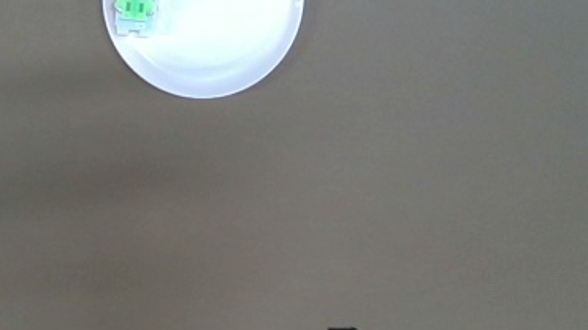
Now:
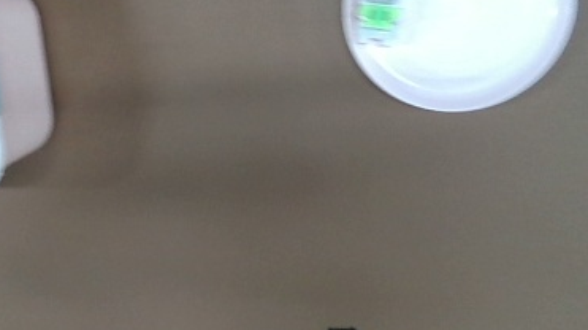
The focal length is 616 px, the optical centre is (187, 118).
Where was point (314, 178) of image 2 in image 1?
[85, 170]
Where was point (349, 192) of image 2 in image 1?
[120, 182]
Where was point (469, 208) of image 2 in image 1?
[229, 187]
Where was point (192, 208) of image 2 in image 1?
out of view
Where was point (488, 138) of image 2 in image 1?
[242, 121]
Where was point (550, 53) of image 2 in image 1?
[287, 40]
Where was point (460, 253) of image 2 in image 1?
[224, 229]
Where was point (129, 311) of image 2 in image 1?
out of view
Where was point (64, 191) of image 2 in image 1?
out of view
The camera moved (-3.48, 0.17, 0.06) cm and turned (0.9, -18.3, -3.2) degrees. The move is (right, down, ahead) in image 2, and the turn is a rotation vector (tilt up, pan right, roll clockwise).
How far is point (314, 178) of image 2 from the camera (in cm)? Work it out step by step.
Match in image 1: (85, 170)
Lens distortion: small
Without the rotation = (85, 170) rotated by (-0.9, 18.3, 3.2) degrees = (280, 179)
Parallax in x = 280 − 314 = -34 px
Pixels from centre = 280 − 187 = 93 px
Depth = (focal length × move right − pixels from centre × move ahead) ÷ parallax = (616 × (-3.48) − 93 × 0.06) ÷ (-34) = (-2143.68 − 5.58) ÷ (-34) = -2149.26 ÷ (-34) = 63.2 cm
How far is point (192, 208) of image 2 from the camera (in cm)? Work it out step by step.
Match in image 1: out of view, so can't triangulate
Depth by eye ≈ 67.8 cm
